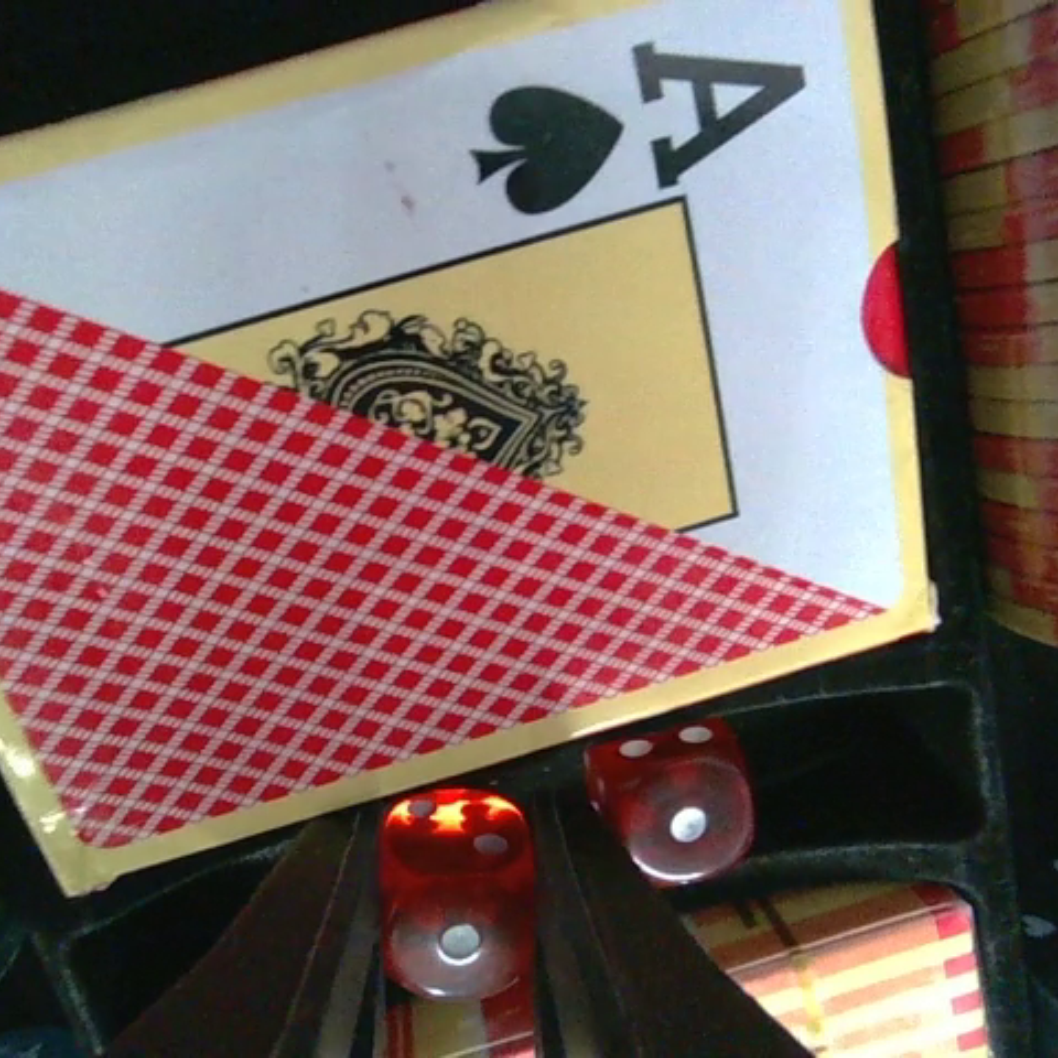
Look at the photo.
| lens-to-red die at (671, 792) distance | 8 centimeters |
